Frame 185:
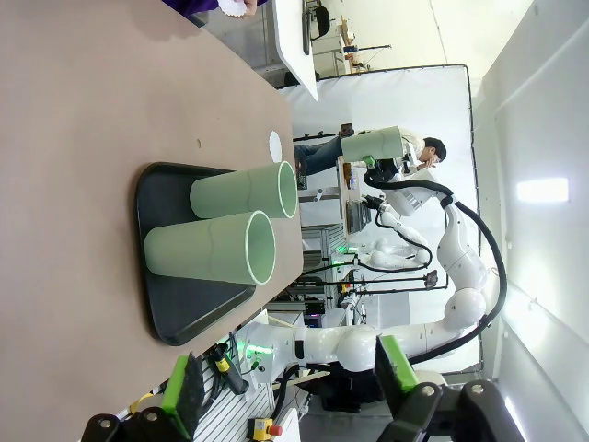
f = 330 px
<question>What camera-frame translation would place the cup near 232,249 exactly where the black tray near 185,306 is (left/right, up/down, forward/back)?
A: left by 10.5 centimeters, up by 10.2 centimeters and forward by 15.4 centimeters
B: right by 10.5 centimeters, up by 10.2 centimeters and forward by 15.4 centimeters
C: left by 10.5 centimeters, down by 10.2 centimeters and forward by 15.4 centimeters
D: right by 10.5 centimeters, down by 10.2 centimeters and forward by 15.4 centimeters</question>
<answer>C</answer>
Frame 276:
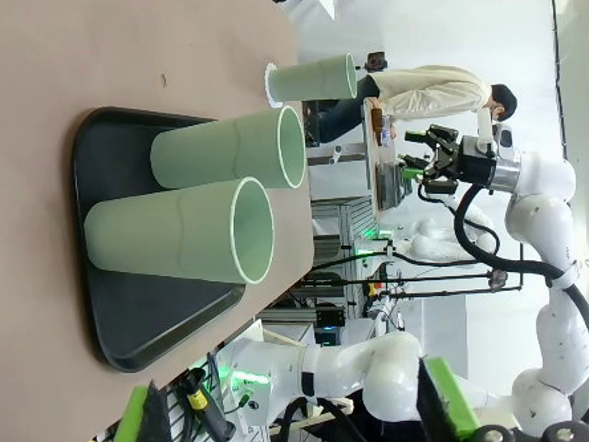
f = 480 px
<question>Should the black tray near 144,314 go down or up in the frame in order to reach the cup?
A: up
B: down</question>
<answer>A</answer>
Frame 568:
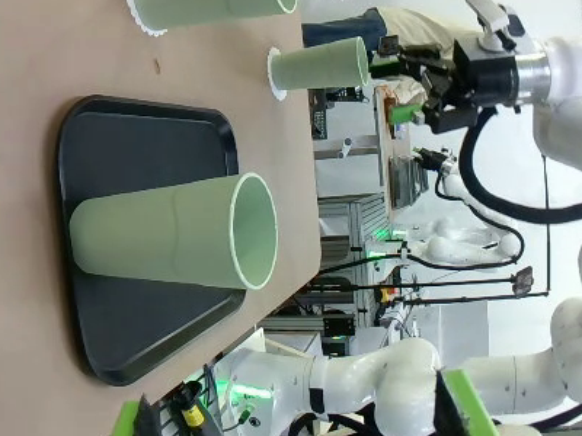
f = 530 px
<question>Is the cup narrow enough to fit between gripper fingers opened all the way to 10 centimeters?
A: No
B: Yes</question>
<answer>B</answer>
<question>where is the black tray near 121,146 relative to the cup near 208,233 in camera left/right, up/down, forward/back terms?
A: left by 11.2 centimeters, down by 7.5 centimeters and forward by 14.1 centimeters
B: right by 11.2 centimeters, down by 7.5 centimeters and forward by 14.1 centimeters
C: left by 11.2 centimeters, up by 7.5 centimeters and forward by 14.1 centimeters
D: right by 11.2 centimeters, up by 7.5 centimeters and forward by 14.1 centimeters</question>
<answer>C</answer>
